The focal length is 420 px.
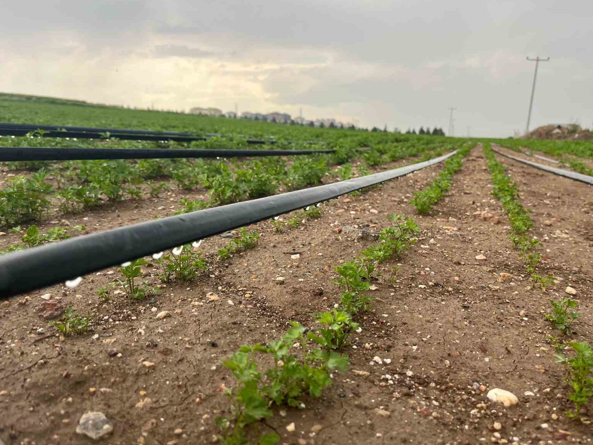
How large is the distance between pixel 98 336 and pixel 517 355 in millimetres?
2184

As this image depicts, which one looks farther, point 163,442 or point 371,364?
point 371,364

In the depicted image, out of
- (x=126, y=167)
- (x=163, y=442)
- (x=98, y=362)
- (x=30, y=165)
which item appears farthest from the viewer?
(x=30, y=165)

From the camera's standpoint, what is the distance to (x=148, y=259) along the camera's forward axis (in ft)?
10.9

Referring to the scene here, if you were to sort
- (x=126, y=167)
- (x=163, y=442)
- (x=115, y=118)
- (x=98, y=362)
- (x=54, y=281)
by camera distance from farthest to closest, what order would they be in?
(x=115, y=118)
(x=126, y=167)
(x=98, y=362)
(x=163, y=442)
(x=54, y=281)

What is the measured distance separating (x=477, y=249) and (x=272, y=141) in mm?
10029

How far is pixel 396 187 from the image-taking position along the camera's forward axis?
7456mm

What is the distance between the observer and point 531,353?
226 cm

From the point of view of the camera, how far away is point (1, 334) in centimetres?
215

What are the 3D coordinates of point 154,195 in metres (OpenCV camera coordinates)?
(-1.86, -0.35, 5.56)

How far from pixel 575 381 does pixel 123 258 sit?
1.99 metres

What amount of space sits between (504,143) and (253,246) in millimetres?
37984

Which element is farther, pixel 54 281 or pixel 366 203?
pixel 366 203

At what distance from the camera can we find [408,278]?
317 cm

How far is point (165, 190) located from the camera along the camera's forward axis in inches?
232

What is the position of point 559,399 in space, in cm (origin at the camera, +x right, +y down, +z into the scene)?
(118, 79, 189)

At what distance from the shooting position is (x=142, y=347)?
207 cm

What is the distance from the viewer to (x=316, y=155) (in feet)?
29.6

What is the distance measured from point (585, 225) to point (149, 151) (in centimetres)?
556

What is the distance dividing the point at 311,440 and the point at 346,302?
88cm

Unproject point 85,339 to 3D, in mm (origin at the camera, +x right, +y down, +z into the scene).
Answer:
(-1065, 587, 2148)

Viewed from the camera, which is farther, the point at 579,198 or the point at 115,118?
the point at 115,118

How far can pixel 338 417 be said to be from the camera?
171cm
